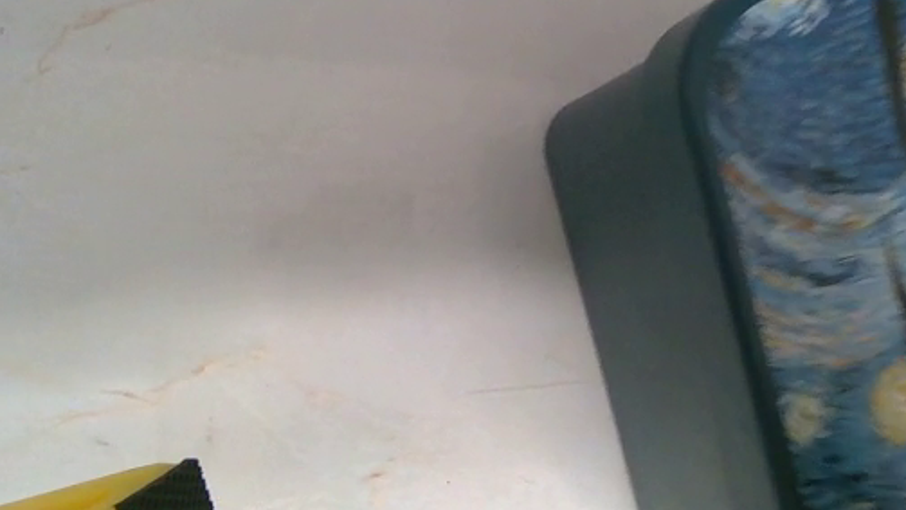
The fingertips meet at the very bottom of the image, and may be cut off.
Which gripper-frame move puts the fingers right at the blue swirl-painted tin box at pixel <842, 208>? Measure in metres.
=> Right: 0.040m; up: 0.031m; forward: 0.024m.
